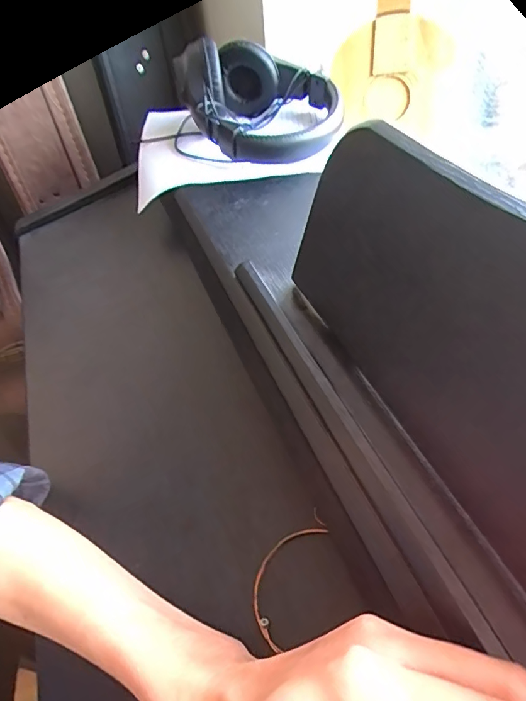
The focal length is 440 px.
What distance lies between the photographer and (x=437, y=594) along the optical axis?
0.188 metres

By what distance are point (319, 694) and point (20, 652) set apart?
685 millimetres

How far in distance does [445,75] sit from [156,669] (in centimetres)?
65.4

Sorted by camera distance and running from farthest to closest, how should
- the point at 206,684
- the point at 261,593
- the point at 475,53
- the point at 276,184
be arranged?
the point at 475,53, the point at 276,184, the point at 261,593, the point at 206,684

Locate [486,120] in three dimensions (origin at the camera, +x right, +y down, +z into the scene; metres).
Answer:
(0.297, -0.305, 0.579)

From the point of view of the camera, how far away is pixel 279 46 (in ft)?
2.160

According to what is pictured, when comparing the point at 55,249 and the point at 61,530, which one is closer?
the point at 61,530

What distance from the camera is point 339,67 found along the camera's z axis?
54.7 centimetres

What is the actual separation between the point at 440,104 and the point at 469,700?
2.027ft

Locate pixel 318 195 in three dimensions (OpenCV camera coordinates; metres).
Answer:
(0.037, -0.105, 0.295)

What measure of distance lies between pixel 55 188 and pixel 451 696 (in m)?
1.085

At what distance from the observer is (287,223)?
1.275 ft

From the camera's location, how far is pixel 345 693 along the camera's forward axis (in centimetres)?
14.5

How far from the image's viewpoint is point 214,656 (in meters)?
0.206

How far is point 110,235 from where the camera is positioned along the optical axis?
2.093ft

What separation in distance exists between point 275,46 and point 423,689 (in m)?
0.757

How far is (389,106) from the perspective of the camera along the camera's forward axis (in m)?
0.552

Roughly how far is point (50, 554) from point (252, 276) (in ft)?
0.747

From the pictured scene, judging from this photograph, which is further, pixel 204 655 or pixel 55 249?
pixel 55 249

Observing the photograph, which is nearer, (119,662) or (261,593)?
(119,662)

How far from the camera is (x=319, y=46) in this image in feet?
2.402

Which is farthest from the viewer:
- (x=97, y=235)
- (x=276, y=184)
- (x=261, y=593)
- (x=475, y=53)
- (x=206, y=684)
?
(x=97, y=235)

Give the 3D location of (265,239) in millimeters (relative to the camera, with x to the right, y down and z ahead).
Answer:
(2, -97, 383)
